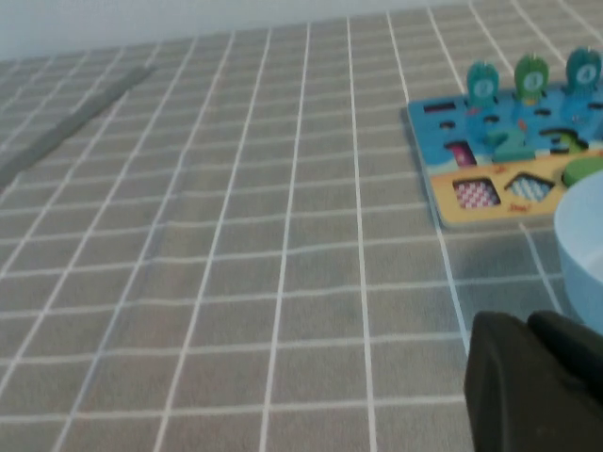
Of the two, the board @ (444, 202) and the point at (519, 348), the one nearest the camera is the point at (519, 348).
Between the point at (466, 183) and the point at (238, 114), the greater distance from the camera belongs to the point at (238, 114).
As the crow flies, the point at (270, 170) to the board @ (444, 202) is 132 millimeters.
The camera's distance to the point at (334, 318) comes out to 292 millimeters.
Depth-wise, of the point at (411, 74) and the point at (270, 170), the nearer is the point at (270, 170).
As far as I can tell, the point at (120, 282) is 338 millimeters from the camera.
